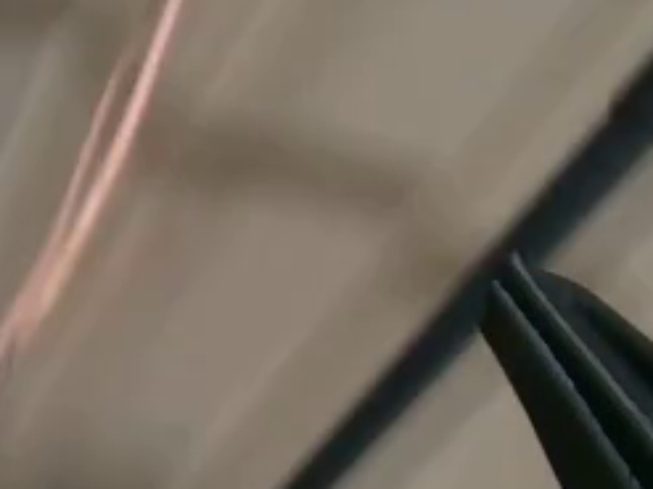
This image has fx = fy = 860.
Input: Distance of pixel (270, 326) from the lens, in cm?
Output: ~59.1 centimeters
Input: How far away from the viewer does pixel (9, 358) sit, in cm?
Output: ~56.9 centimeters
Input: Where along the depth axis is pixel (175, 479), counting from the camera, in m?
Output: ~0.649 meters
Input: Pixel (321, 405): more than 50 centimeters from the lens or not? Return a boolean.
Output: True
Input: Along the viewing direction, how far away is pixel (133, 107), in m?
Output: ~0.493 meters
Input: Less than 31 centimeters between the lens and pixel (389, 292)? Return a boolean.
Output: False
